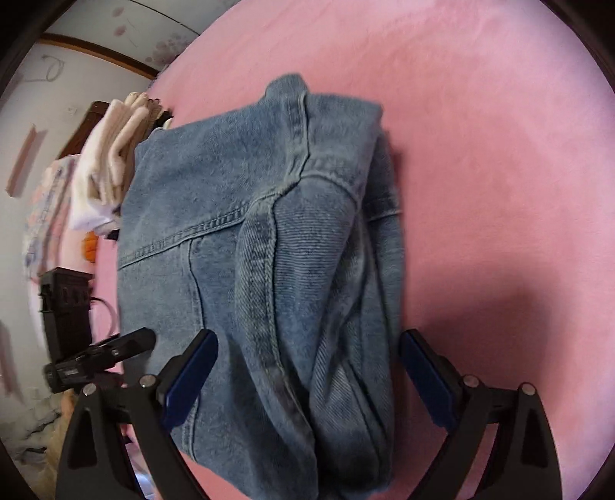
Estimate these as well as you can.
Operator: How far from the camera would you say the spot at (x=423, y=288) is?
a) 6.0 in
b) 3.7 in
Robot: b)
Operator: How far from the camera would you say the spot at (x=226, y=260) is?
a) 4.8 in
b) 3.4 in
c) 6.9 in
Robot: a)
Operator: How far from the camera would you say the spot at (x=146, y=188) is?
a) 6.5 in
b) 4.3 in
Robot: a)
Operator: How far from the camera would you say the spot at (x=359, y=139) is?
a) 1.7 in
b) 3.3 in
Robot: b)
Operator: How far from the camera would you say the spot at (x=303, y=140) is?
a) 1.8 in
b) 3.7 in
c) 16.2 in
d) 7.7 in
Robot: b)
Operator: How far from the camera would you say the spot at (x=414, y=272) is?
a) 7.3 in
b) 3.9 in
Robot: b)
